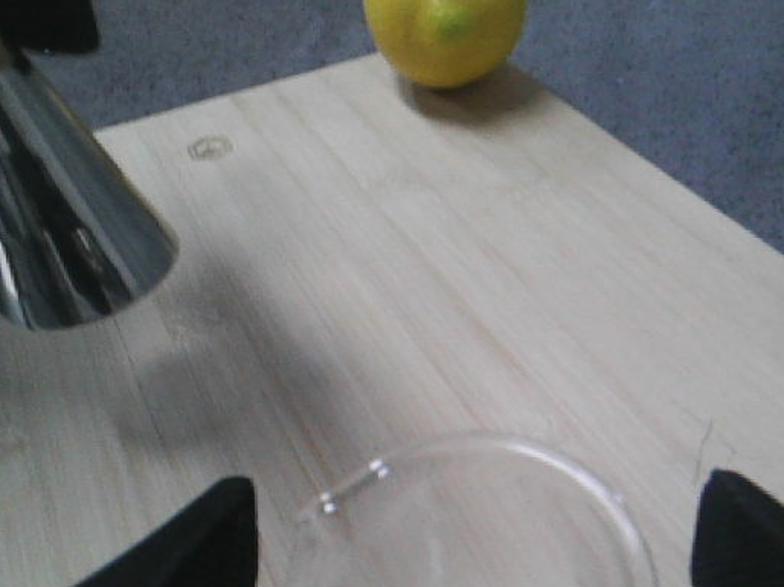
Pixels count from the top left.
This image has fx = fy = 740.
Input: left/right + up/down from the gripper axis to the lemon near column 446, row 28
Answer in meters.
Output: 0.013 m to the left, then 0.076 m up.
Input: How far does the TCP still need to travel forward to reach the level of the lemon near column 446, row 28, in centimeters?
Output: 19.3 cm.
